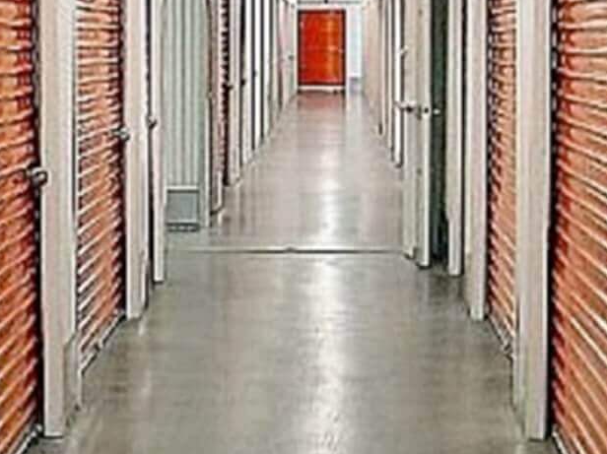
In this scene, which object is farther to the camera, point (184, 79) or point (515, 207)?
point (184, 79)

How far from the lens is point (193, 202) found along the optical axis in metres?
12.6

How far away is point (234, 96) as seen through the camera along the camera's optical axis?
16.2 metres

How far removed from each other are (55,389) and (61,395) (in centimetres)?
5

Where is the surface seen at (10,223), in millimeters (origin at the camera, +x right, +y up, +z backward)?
(-950, 13, -5944)

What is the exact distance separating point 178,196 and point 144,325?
13.2ft

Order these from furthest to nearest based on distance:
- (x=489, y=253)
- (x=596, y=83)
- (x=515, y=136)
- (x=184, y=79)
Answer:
1. (x=184, y=79)
2. (x=489, y=253)
3. (x=515, y=136)
4. (x=596, y=83)

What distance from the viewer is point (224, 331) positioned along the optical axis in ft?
27.5

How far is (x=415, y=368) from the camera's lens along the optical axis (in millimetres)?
7511

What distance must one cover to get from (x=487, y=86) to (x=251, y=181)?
7.60 metres

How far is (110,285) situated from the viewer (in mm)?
8548

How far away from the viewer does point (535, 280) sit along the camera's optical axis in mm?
6298

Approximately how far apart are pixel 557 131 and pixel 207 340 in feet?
8.20

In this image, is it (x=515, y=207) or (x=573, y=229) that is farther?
(x=515, y=207)

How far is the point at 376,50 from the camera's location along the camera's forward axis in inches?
1092

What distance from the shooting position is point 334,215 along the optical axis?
13.6m

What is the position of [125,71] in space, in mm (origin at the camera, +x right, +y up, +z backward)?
(-868, 761, -8913)

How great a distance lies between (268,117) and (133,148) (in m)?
14.7

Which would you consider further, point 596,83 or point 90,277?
point 90,277

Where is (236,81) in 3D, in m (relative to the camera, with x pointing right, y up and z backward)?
(-0.61, 1.34, -16.76)

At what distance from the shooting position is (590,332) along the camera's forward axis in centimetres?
549

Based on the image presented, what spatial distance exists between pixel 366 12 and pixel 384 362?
27.0 m

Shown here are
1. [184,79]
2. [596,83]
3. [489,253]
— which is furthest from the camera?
[184,79]
